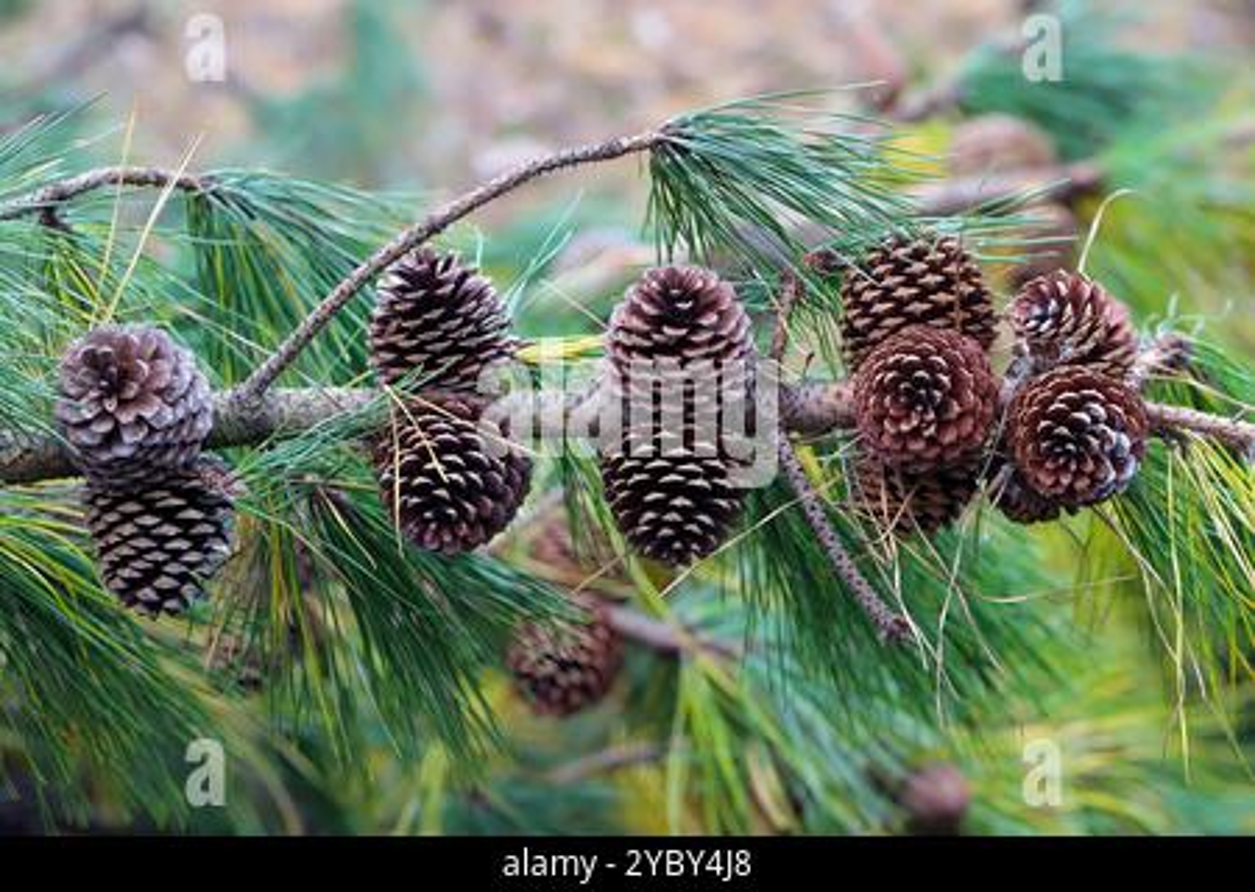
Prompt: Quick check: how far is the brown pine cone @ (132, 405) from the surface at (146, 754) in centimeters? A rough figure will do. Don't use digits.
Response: twenty-five centimetres

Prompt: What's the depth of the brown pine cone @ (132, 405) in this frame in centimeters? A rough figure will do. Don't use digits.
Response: one hundred twelve centimetres

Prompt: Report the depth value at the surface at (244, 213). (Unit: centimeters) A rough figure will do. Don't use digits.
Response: one hundred thirty-two centimetres

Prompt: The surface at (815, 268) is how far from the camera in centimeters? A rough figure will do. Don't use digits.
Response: one hundred nineteen centimetres

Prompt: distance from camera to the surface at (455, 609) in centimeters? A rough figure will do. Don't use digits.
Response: one hundred twenty-six centimetres

